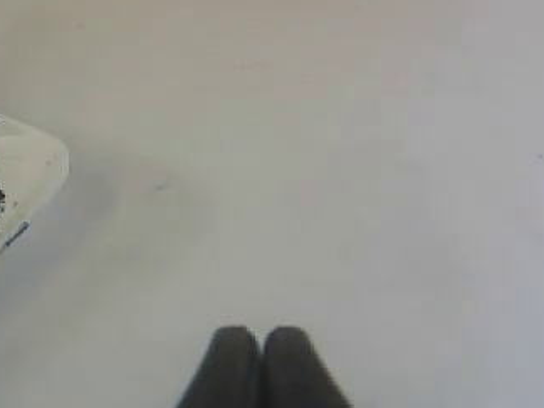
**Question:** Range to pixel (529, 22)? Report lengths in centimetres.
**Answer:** 54.0 centimetres.

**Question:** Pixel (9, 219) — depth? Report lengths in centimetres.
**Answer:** 35.0 centimetres.

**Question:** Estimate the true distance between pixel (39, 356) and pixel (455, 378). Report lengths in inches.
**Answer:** 6.3 inches.

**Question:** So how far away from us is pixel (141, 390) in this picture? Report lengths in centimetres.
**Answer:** 31.2 centimetres.

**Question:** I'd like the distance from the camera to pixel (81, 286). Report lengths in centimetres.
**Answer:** 35.4 centimetres.

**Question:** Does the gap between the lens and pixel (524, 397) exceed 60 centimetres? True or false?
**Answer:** False.

